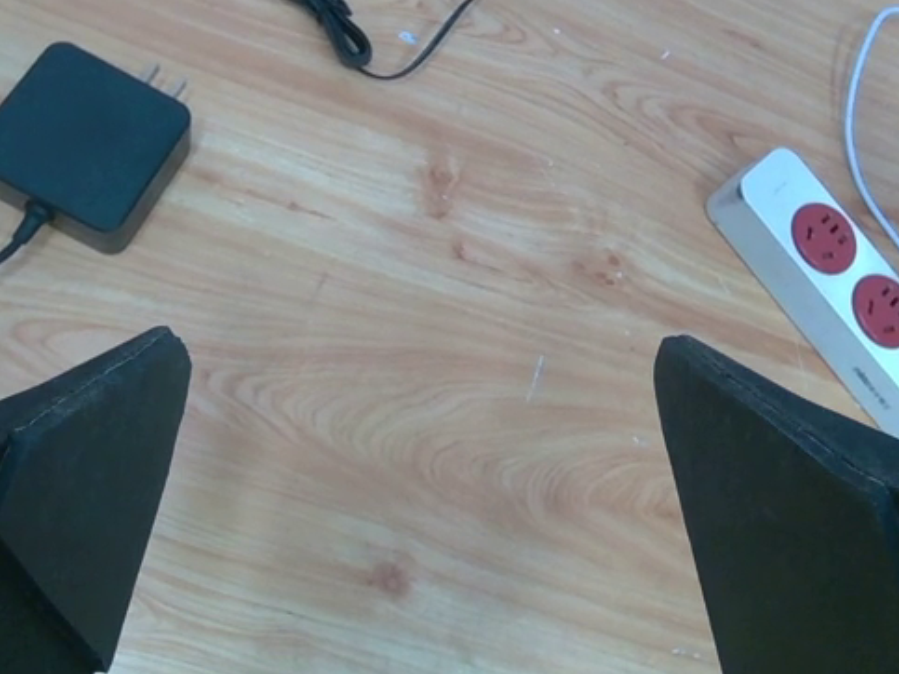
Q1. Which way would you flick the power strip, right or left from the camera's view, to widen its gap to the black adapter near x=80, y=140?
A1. right

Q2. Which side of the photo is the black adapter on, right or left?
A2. left

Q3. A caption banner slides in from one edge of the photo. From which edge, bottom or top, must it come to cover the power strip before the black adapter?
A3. bottom

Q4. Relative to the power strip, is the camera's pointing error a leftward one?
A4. yes

